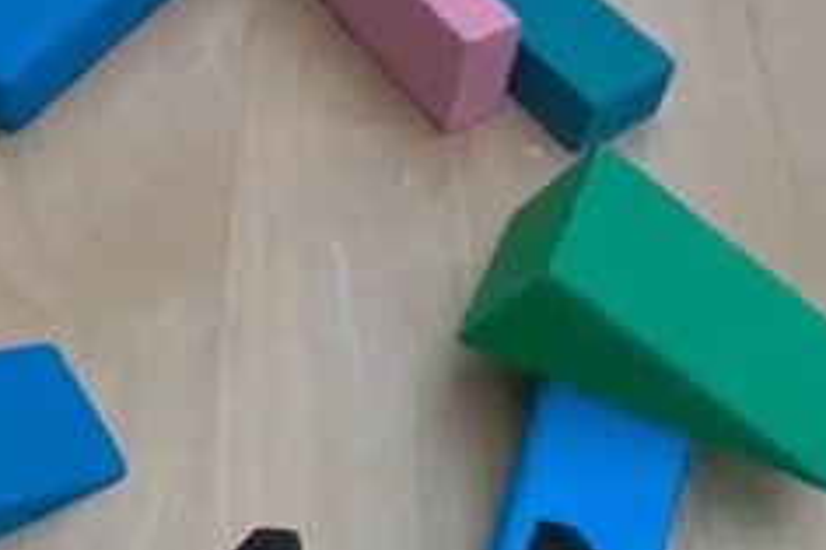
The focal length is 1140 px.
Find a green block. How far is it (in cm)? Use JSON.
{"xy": [628, 303], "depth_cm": 16.9}
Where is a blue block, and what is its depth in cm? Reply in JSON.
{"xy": [5, 33], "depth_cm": 21.7}
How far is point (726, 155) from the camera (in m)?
0.233
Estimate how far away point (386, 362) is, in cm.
20.1
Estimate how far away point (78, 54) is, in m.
0.226
